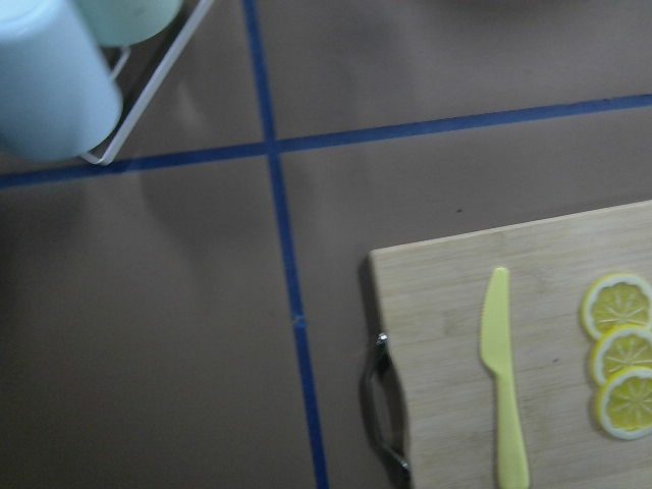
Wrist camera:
Could you estimate how far the spot at pixel (507, 335) is from the camera, in m? Answer in a sentence.
Relative to the camera, the spot at pixel (507, 335) sits at a depth of 0.36 metres.
Could you estimate how far the spot at pixel (645, 472) is from the camera, in m? Answer in a sentence.
Relative to the camera, the spot at pixel (645, 472) sits at a depth of 0.37 metres.
Could you estimate how far the spot at pixel (106, 113) is from the camera, in m? Answer in a sentence.
Relative to the camera, the spot at pixel (106, 113) sits at a depth of 0.27 metres.
Could you estimate how far the spot at pixel (288, 444) is from the camera, in m? Answer in a sentence.
Relative to the camera, the spot at pixel (288, 444) sits at a depth of 0.37 metres.
Could you estimate how far the spot at pixel (327, 17) is from the camera, in m? Answer in a sentence.
Relative to the camera, the spot at pixel (327, 17) sits at a depth of 0.36 metres.
Could you estimate how far the spot at pixel (336, 72) is from the camera, in m? Answer in a sentence.
Relative to the camera, the spot at pixel (336, 72) sits at a depth of 0.36 metres.
